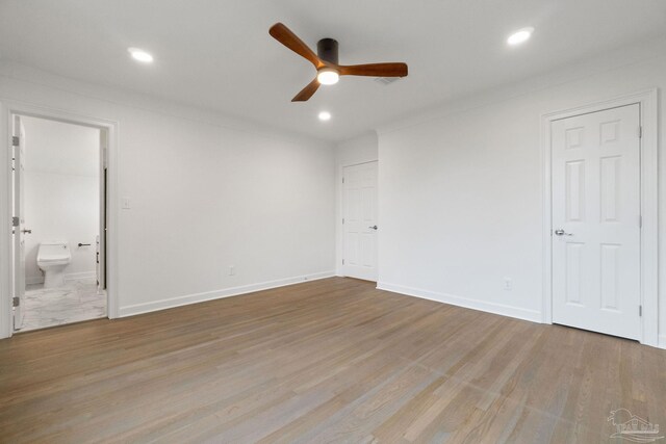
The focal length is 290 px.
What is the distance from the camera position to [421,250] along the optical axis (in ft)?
13.3

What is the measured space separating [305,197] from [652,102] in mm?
4219

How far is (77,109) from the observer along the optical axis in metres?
3.02

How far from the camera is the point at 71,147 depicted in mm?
4484

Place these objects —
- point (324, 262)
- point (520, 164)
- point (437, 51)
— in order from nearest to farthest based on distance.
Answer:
1. point (437, 51)
2. point (520, 164)
3. point (324, 262)

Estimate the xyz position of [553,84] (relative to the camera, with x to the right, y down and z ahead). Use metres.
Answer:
(2.23, -1.39, 2.94)

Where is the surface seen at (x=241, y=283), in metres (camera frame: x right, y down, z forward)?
(-1.35, 0.91, 4.29)

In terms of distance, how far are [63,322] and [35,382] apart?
142 cm

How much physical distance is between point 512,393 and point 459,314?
1550 mm

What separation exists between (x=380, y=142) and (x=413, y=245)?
1.69 meters

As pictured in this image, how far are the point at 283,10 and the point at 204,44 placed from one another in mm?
830

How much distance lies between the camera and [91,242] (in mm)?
5676

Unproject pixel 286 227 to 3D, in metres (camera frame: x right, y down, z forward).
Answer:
(-0.78, 0.09, 4.87)

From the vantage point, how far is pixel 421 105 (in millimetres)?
3762

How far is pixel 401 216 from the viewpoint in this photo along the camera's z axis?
169 inches

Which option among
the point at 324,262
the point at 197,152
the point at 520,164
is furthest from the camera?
the point at 324,262

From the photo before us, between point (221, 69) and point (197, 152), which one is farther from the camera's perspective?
point (197, 152)

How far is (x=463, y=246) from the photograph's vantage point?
3.64 m

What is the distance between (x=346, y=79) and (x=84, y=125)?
2859 millimetres

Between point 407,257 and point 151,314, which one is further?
point 407,257

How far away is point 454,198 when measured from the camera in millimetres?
3723

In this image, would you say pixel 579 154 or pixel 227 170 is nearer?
pixel 579 154

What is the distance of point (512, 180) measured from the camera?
10.6 feet
